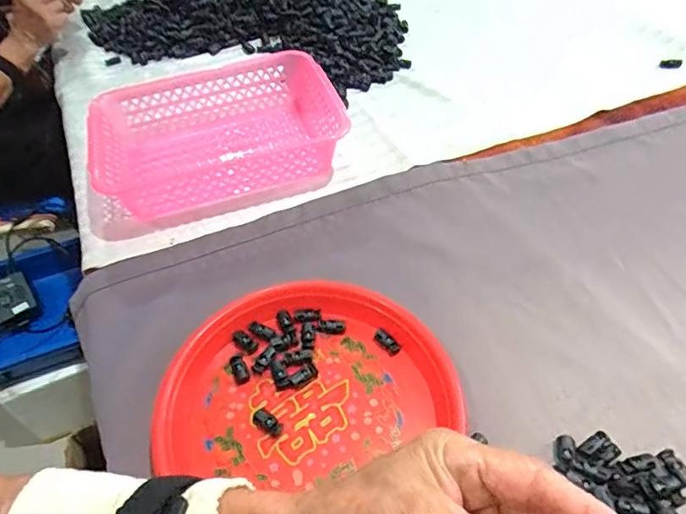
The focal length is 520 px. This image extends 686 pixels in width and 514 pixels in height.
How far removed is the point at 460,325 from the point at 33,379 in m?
0.726

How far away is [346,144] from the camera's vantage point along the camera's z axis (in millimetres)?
718

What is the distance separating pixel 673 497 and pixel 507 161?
40.6cm

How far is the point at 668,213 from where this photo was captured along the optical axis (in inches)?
24.36

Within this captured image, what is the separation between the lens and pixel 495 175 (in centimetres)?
66.3

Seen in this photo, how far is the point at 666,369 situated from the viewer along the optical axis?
48.9 centimetres

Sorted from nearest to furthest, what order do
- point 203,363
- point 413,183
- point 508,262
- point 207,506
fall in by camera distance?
1. point 207,506
2. point 203,363
3. point 508,262
4. point 413,183

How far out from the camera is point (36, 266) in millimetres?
967

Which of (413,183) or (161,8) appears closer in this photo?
(413,183)

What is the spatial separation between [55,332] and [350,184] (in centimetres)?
58.8

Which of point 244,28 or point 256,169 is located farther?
point 244,28

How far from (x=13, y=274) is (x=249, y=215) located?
553 millimetres

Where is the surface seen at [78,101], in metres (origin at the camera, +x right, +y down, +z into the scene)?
(-0.445, -0.263, 0.841)

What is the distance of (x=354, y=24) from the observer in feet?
2.854

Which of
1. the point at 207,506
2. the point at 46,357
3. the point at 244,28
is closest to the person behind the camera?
the point at 207,506

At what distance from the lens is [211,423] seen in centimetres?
47.0

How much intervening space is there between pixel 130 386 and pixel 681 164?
0.713 metres

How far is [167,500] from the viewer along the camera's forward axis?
0.239 meters

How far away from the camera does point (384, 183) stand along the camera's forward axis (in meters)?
0.652

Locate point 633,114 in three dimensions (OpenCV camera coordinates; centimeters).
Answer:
(39.3, -19.4, 74.0)

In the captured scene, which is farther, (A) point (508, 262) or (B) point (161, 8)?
(B) point (161, 8)

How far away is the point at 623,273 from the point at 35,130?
97.3cm

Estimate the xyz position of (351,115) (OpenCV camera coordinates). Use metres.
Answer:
(0.011, -0.205, 0.755)
